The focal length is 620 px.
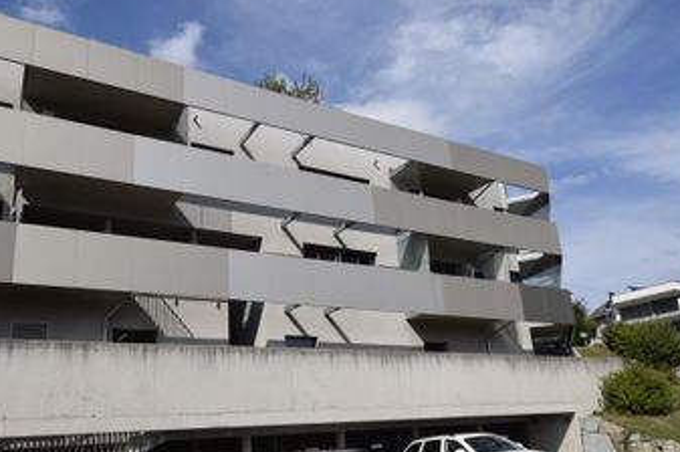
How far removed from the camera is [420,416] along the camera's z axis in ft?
61.2

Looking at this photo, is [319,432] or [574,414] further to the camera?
[574,414]

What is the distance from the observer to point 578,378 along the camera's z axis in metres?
22.9

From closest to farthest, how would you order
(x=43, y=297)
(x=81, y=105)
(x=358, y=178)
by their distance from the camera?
(x=43, y=297), (x=81, y=105), (x=358, y=178)

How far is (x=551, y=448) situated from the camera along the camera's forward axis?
73.1 ft

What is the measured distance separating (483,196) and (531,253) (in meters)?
3.34

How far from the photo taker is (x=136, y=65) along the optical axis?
65.6 feet

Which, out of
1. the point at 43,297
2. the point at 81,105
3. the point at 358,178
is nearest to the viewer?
the point at 43,297

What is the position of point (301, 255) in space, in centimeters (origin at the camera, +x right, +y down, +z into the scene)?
(-143, 108, 2235)

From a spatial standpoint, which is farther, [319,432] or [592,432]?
[592,432]

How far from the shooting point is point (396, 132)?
2583 cm

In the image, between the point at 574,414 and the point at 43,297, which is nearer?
the point at 43,297

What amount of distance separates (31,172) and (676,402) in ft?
78.6

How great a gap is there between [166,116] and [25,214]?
576cm

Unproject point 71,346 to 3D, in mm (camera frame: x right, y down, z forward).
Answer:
(-6124, 2727, 13379)

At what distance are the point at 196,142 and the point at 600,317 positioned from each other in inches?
2600

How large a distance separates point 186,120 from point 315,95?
19987 millimetres

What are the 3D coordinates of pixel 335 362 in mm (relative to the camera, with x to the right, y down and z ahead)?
(-136, 3904, 17416)

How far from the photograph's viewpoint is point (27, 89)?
62.5 ft

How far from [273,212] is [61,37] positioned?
8745 millimetres

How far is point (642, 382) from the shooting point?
22.9 meters

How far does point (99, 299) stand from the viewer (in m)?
17.4

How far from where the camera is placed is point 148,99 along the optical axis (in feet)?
65.8
